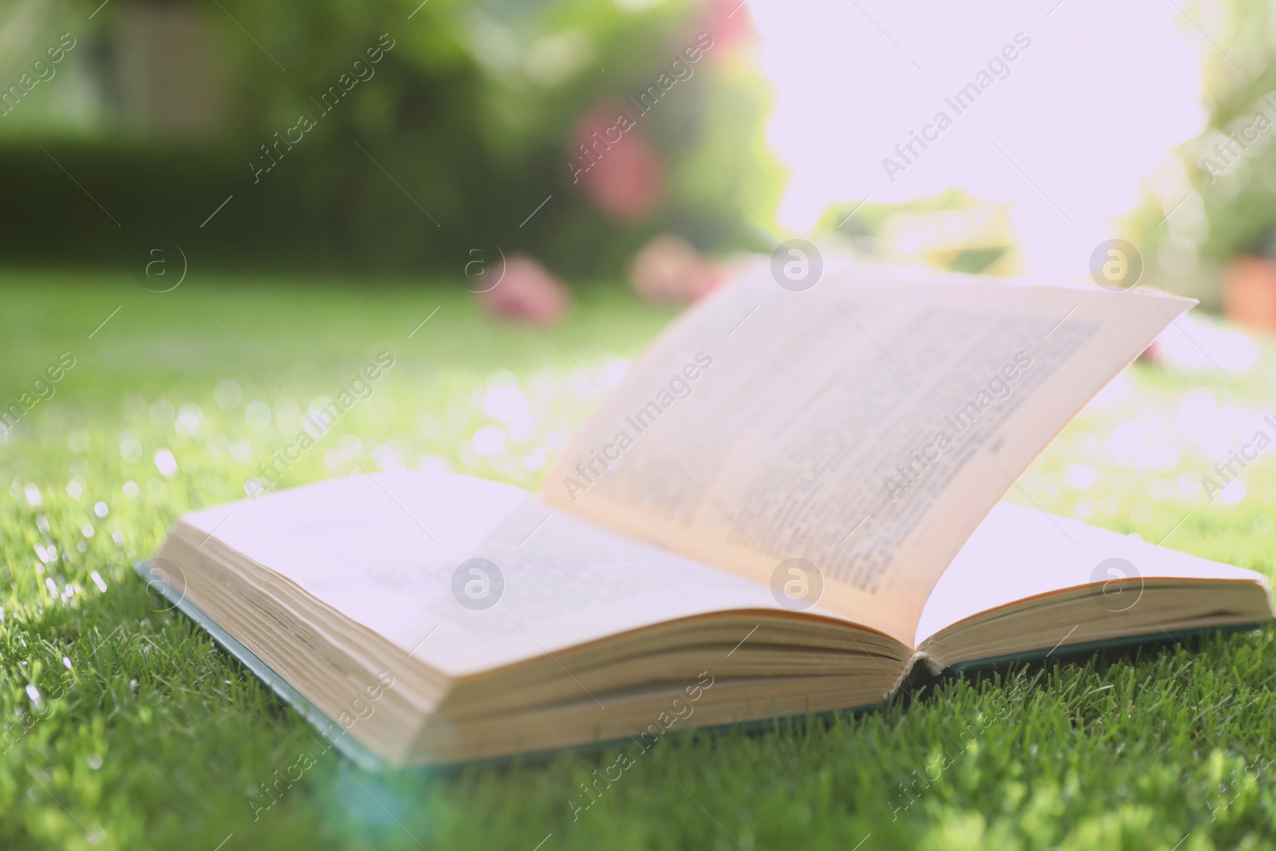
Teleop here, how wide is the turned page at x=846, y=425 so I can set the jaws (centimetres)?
12.1 cm.

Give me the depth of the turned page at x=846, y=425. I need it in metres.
0.453 m.

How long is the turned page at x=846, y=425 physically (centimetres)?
20.3 cm.

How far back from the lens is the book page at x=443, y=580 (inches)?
15.7 in.

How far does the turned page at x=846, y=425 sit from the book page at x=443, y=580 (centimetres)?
13.4 cm.

